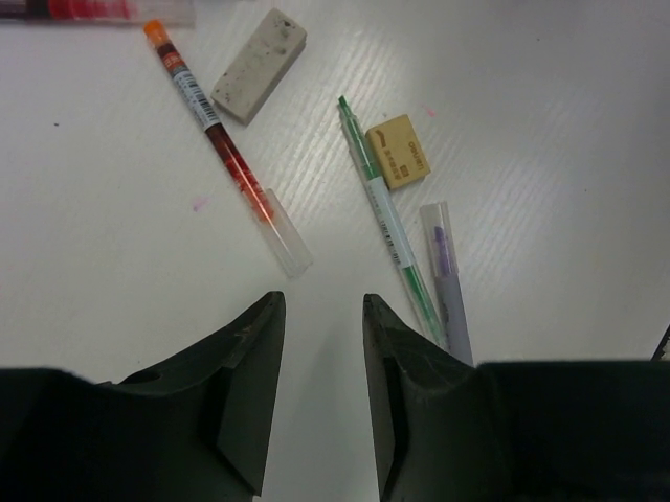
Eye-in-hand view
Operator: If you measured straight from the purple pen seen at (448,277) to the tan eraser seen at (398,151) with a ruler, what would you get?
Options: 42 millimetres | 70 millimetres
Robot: 70 millimetres
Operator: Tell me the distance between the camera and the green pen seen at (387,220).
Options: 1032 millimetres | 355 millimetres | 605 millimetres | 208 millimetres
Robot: 208 millimetres
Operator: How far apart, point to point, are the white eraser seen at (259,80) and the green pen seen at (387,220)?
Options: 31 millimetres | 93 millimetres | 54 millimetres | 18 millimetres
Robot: 93 millimetres
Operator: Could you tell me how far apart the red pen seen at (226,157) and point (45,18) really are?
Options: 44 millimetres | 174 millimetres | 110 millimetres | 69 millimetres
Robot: 110 millimetres
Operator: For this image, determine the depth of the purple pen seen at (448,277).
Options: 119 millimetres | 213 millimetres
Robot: 213 millimetres
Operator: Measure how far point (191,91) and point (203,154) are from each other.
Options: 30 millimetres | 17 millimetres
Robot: 30 millimetres
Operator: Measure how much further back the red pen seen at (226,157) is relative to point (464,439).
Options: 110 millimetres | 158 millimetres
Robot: 158 millimetres
